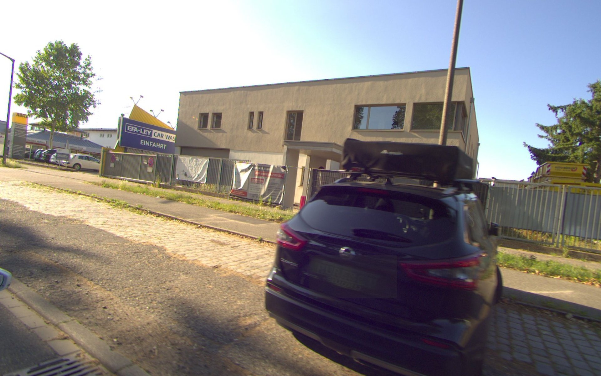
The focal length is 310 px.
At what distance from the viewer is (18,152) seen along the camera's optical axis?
35603 millimetres

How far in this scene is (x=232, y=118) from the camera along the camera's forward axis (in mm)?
23289

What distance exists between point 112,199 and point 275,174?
22.2 ft

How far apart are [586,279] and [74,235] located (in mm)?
10381

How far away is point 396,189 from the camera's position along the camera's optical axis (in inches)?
125

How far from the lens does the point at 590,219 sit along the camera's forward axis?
916 cm

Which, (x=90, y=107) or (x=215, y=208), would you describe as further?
(x=90, y=107)

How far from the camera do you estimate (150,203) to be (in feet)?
37.0

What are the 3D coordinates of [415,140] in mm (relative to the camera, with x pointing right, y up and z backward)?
(6048, 2873, -16420)

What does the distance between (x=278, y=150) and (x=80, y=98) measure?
3002cm

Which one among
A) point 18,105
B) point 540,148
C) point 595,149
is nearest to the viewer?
point 595,149

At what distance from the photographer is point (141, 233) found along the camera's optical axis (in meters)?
6.86

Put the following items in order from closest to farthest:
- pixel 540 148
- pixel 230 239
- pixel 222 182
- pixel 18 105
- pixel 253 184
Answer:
pixel 230 239
pixel 253 184
pixel 222 182
pixel 540 148
pixel 18 105

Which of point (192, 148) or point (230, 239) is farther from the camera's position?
point (192, 148)

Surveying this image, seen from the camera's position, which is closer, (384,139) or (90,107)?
(384,139)

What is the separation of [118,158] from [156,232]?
19298 millimetres

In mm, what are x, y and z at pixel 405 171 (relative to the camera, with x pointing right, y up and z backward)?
(941, 221, -2814)

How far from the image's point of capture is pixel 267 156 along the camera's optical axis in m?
21.5

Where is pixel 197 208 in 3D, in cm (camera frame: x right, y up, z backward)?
(-386, -42, -1137)

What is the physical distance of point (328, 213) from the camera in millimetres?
2696

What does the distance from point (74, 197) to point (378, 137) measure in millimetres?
14455

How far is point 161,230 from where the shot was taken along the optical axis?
25.2 feet

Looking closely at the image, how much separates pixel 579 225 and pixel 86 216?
1419cm
